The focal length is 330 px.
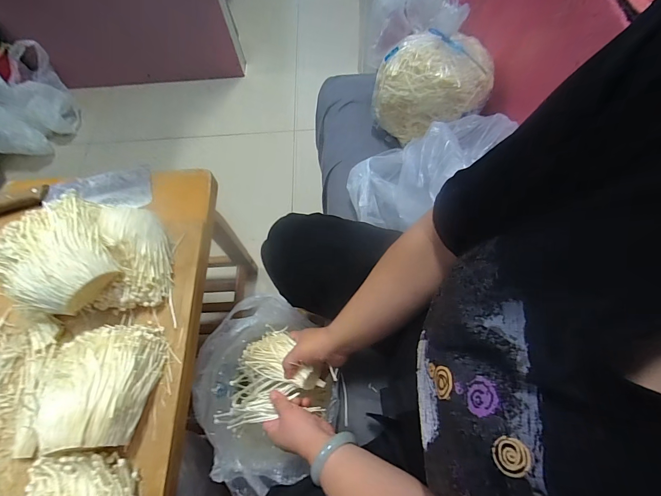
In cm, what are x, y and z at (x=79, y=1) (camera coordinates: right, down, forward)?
(-93.4, -91.7, 121.1)

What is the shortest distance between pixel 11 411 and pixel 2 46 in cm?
149.6

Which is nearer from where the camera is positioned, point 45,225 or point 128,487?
point 128,487

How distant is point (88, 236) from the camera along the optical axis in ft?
1.416

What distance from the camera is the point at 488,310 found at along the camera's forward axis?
0.233 m

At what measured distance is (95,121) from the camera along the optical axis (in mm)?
1395

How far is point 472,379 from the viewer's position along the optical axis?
237mm

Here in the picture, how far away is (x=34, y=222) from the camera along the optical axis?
1.379 feet

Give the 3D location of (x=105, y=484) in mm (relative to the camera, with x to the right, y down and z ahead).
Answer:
(-248, 260, 357)

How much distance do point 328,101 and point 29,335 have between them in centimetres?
74.4

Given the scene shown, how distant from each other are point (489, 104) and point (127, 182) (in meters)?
0.727

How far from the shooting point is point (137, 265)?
1.488 ft

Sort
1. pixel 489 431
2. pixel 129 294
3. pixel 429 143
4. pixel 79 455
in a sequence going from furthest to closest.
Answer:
pixel 429 143, pixel 129 294, pixel 79 455, pixel 489 431

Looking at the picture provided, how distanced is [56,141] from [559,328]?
5.754ft

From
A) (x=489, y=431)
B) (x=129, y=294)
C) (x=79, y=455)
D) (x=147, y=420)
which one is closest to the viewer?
(x=489, y=431)

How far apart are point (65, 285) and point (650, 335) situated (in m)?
0.536

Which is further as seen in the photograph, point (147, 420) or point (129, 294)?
point (129, 294)

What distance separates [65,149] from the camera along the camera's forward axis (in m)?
1.334

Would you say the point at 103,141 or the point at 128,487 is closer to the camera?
the point at 128,487

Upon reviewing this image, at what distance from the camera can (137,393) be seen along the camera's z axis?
392 mm

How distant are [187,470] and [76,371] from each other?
0.378 meters

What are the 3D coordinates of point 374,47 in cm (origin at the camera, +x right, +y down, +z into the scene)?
(12.4, -56.2, 91.1)

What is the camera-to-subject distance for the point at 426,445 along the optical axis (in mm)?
278
